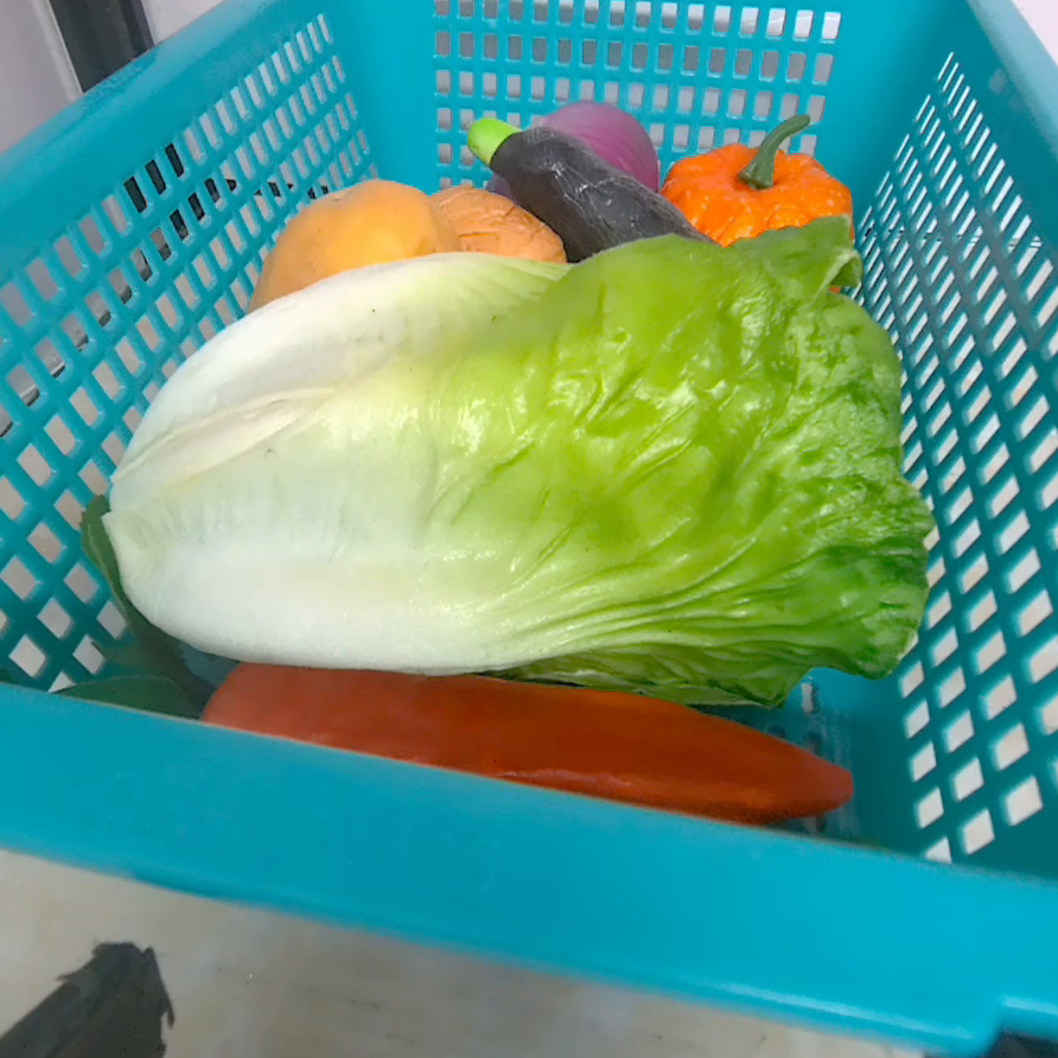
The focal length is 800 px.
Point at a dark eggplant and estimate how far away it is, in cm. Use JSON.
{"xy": [594, 206], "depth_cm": 26.6}
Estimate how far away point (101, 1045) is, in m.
0.083
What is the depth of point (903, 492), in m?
0.159
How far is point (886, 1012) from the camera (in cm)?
7.3
